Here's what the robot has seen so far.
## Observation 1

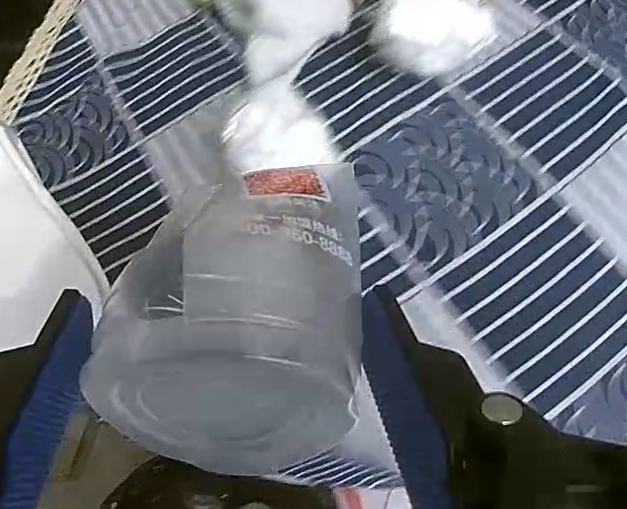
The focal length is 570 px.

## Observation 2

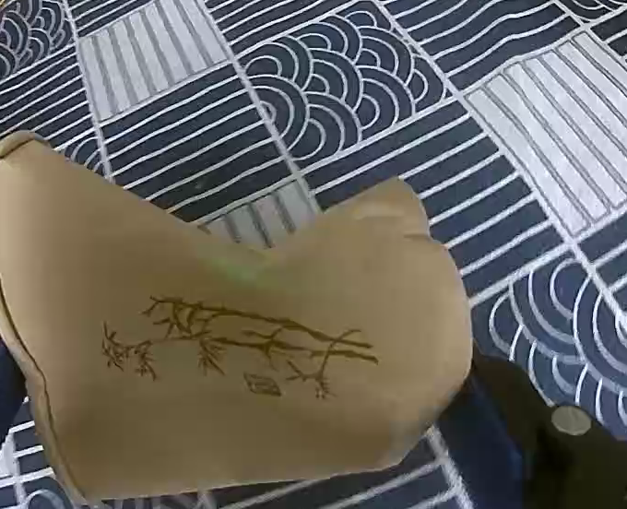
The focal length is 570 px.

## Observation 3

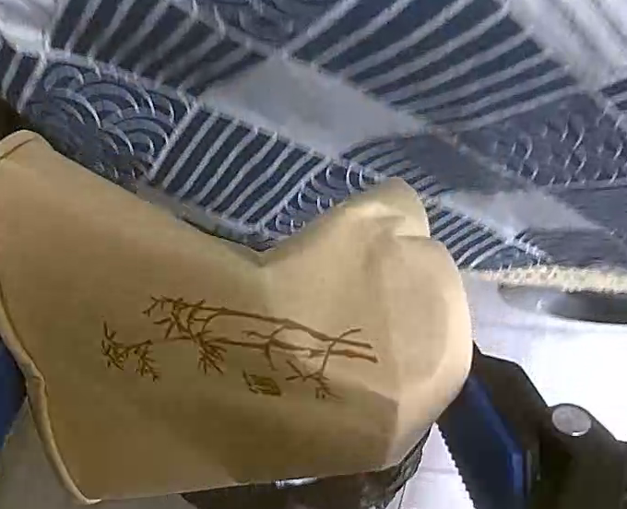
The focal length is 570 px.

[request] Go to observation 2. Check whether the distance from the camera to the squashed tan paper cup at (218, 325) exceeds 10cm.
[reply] no
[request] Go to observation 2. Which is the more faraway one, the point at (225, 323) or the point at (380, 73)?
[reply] the point at (380, 73)
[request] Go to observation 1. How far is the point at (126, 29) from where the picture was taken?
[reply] 32.8cm
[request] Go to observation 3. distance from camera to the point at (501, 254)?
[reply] 37.5cm
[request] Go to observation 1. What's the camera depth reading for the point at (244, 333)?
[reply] 9.4cm
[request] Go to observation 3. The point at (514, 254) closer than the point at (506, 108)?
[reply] no
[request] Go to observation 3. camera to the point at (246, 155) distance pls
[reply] 27.7cm
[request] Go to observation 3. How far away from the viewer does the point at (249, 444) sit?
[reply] 8.9cm
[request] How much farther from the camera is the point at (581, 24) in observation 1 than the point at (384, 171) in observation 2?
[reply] 5.9cm
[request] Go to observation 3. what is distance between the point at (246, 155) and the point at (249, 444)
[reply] 20.6cm
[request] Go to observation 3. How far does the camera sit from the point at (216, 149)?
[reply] 27.2cm
